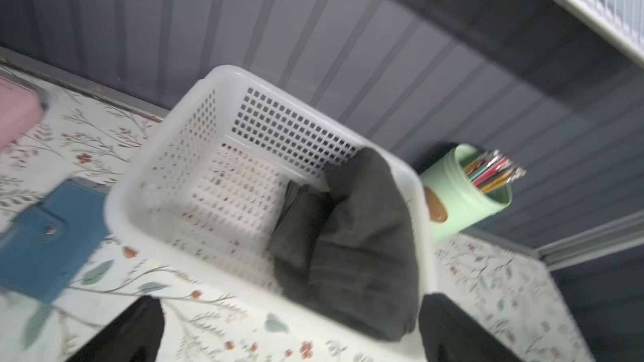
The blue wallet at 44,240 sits 26 centimetres from the camera.
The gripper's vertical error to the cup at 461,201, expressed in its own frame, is 14 centimetres down.
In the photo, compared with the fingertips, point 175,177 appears higher.
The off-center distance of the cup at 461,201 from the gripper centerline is 25 centimetres right.
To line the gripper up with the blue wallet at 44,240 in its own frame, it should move 23 centimetres left and 10 centimetres down.
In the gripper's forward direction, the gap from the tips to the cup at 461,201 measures 26 centimetres.
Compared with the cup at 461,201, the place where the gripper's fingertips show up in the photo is lower.
